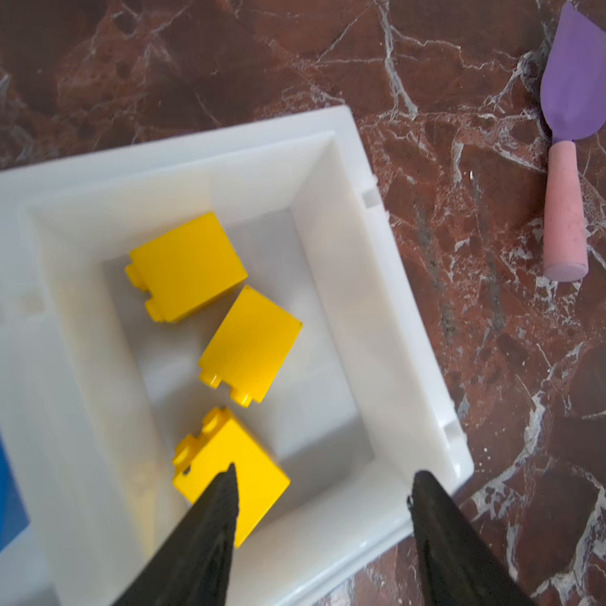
Width of the yellow lego at x=185, y=267 greater than 20 mm? Answer yes or no. Yes.
Work out how far the yellow lego at x=185, y=267 is from the camera's viewpoint. 151 mm.
